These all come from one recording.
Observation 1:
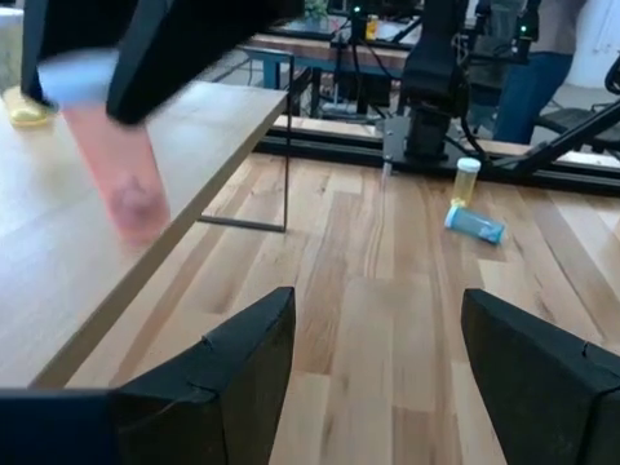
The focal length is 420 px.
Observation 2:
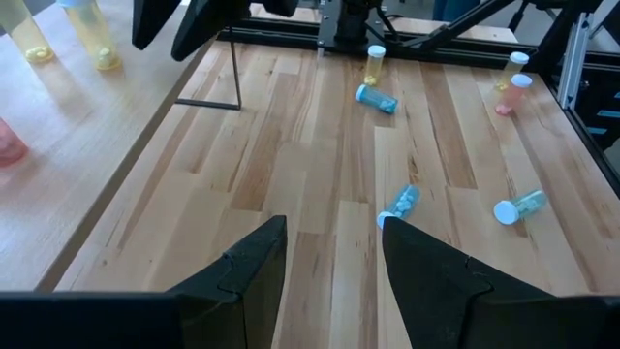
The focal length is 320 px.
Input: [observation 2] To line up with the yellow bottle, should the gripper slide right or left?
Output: left
